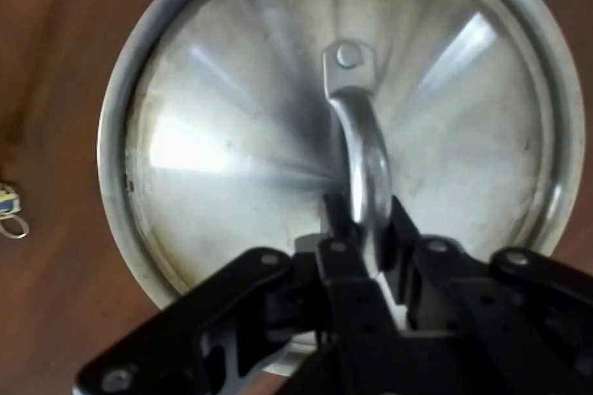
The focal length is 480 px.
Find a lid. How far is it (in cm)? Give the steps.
Position in the image: (222, 164)
Endpoints: (99, 137), (574, 71)
Span in pixels = √((574 − 99)² + (137 − 71)²) = 480 px
True span ≈ 19.4 cm
Distance from the camera = focal length × true span ÷ span in pixels = 480 × 19.4 ÷ 480 = 19.4 cm
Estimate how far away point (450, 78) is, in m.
0.19
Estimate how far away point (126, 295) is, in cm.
40.5
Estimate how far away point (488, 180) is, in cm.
19.9
